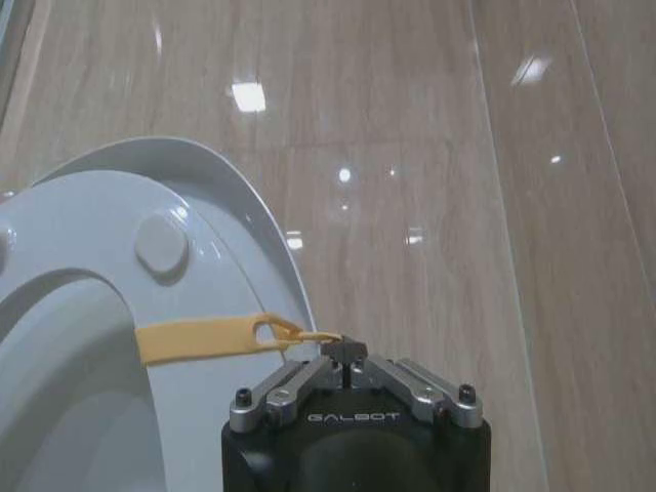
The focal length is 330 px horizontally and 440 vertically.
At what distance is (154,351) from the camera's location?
0.199m

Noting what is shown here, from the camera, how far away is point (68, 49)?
0.774 meters

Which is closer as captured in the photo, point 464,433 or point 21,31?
point 464,433

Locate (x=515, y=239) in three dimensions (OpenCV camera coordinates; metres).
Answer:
(0.325, -0.012, 0.589)

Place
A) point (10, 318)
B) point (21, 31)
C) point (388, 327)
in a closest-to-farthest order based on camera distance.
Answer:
point (10, 318) < point (388, 327) < point (21, 31)

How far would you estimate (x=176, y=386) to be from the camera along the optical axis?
19.4 cm

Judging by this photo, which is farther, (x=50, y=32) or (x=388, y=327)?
(x=50, y=32)

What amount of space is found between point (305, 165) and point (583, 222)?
0.457m

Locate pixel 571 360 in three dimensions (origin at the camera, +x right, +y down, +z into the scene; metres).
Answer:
(0.321, 0.113, 0.443)

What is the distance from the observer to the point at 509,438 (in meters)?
0.509

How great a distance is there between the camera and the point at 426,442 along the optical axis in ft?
0.378

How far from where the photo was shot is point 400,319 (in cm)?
57.7

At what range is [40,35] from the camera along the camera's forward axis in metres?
0.791

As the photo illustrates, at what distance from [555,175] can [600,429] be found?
0.253 metres

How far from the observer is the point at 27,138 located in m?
0.712

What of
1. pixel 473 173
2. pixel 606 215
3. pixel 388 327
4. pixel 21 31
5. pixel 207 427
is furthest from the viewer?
pixel 21 31

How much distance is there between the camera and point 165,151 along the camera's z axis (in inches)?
13.41

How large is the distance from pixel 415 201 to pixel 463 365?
0.778 ft

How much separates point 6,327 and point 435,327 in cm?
53.1

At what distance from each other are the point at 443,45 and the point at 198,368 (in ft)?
2.398

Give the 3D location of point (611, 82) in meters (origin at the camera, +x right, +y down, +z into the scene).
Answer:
(0.310, -0.138, 0.369)

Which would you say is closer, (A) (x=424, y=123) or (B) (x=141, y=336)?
(B) (x=141, y=336)

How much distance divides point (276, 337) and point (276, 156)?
0.509 meters
